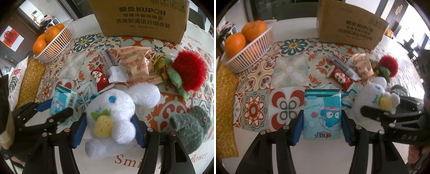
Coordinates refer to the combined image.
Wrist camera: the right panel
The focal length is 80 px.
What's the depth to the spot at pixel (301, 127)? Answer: The camera sees the spot at pixel (301, 127) at a depth of 9.3 centimetres.
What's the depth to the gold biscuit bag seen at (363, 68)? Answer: The camera sees the gold biscuit bag seen at (363, 68) at a depth of 17.9 centimetres.
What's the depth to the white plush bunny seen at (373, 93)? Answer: The camera sees the white plush bunny seen at (373, 93) at a depth of 12.4 centimetres.
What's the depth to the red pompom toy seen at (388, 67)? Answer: The camera sees the red pompom toy seen at (388, 67) at a depth of 17.0 centimetres.
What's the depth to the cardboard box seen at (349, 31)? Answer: The camera sees the cardboard box seen at (349, 31) at a depth of 19.1 centimetres.
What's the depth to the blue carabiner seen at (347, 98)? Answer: The camera sees the blue carabiner seen at (347, 98) at a depth of 17.4 centimetres.
